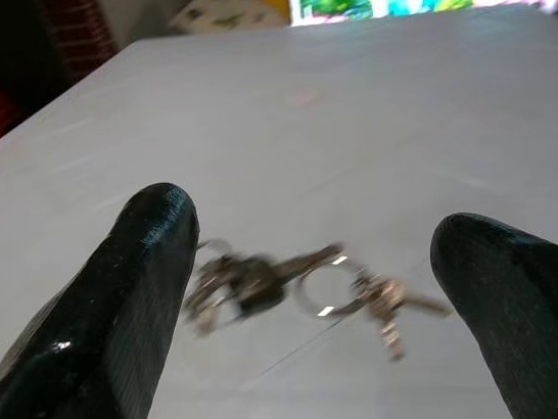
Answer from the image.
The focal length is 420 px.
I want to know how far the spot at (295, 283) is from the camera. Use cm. 25.4 cm or so.
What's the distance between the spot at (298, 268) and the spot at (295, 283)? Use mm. Close to 12 mm.
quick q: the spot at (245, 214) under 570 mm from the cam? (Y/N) Y
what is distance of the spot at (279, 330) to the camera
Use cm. I'd estimate 23.0 cm.
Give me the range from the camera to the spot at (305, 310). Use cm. Around 23.8 cm.
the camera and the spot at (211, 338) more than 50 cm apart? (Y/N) N
